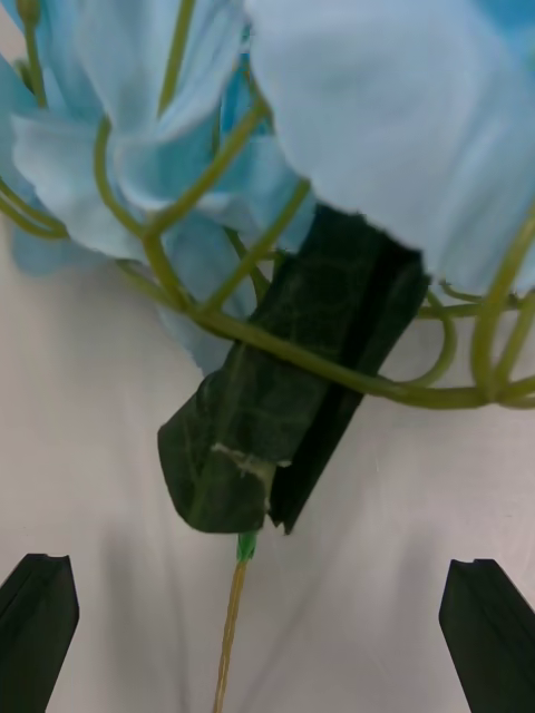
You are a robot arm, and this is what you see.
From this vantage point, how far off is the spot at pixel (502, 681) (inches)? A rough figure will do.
3 inches
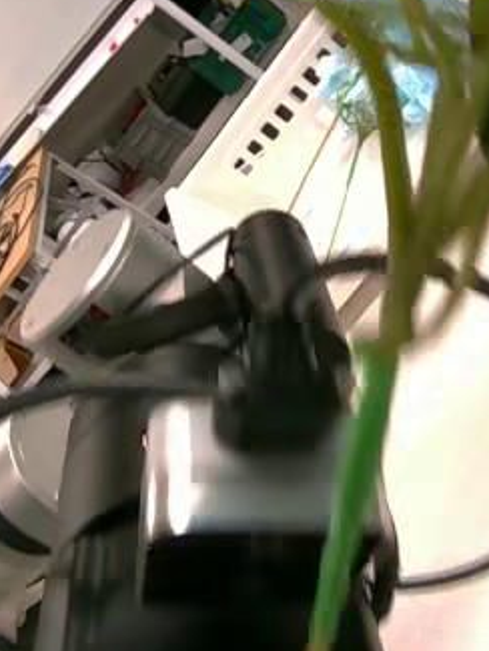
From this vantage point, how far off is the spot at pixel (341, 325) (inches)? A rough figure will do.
27 inches
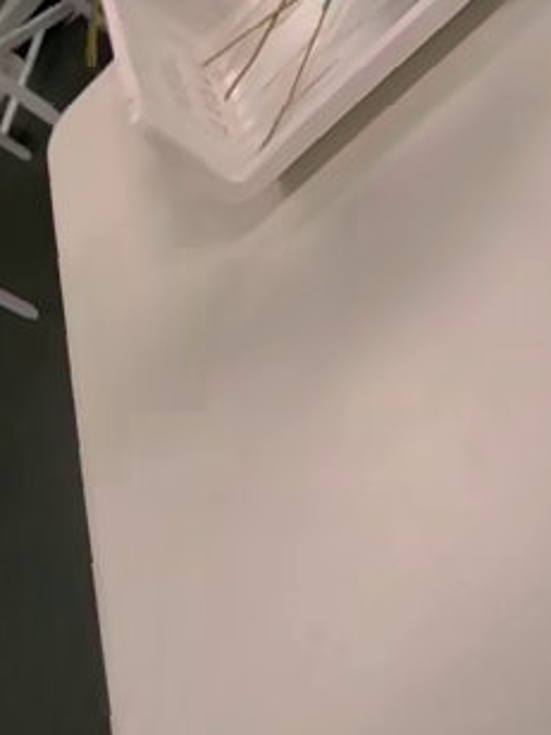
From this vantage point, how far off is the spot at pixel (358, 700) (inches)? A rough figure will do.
20 inches
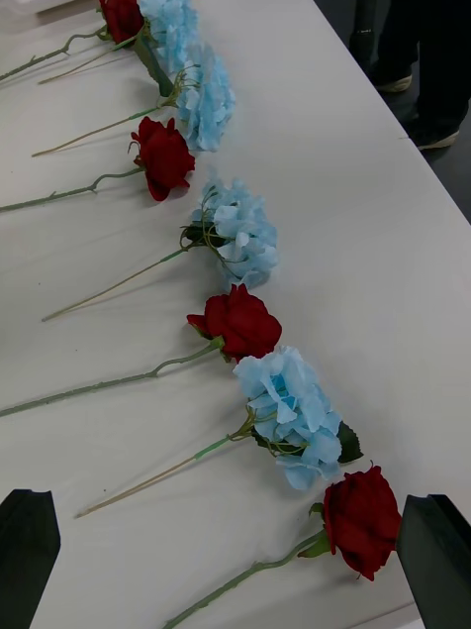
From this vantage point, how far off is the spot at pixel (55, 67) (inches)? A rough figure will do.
26 inches
